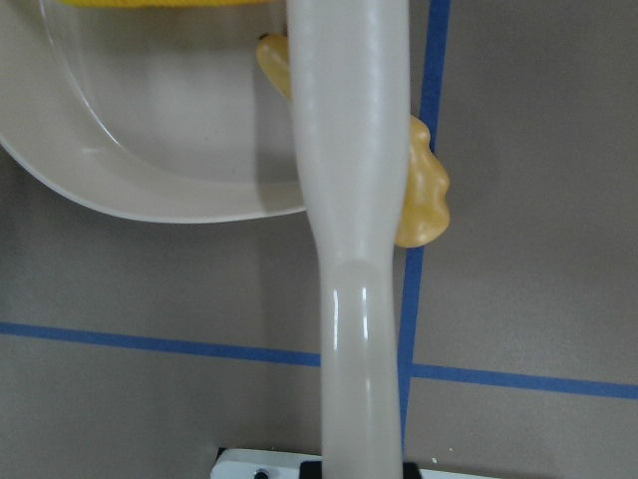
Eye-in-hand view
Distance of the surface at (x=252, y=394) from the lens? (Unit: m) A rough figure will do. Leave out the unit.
0.32
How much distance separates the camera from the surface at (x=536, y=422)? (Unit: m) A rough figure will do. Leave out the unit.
0.30
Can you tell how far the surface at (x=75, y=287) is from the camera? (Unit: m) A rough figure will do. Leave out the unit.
0.31
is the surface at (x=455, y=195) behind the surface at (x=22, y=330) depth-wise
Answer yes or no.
No
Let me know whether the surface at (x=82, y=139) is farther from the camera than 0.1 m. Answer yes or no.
Yes
